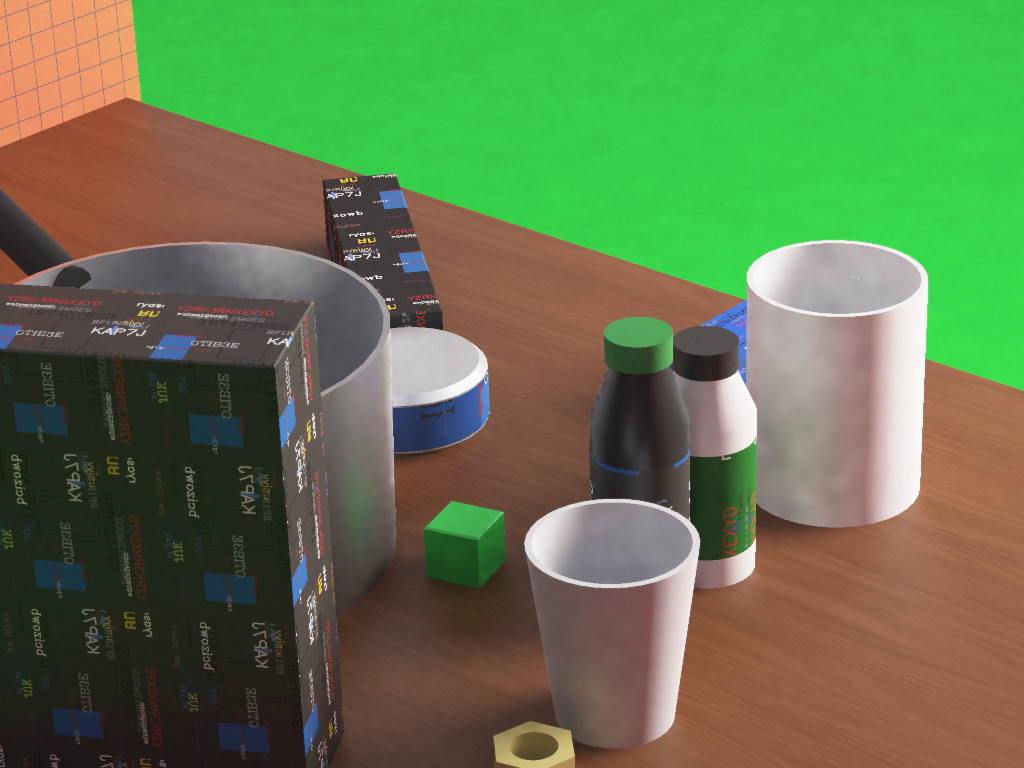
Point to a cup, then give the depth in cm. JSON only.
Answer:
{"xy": [613, 626], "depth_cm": 114.2}

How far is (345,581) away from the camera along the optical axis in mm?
1277

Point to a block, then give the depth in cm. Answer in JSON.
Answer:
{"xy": [464, 544], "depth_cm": 128.8}

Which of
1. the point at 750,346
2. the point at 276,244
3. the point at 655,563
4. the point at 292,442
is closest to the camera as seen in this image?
the point at 292,442

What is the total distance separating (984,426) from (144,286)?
42.8 cm

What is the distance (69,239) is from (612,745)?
621 mm

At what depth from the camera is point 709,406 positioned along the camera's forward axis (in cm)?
125.3

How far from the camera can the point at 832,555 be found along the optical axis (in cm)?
131.4

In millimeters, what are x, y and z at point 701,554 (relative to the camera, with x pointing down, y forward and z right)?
(78, 1283, 87)

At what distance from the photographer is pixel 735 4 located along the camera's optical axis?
14.974 ft

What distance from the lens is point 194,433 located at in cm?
107.2

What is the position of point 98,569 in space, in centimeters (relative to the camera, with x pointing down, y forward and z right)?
(7.3, 111.0, -16.4)

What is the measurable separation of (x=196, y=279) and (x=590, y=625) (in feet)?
1.103

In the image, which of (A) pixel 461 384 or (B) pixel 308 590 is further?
(A) pixel 461 384

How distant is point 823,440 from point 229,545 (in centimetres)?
34.2

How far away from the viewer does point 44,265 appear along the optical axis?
1.360 m

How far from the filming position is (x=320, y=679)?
1.149 metres

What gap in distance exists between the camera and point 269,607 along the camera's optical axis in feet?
3.617
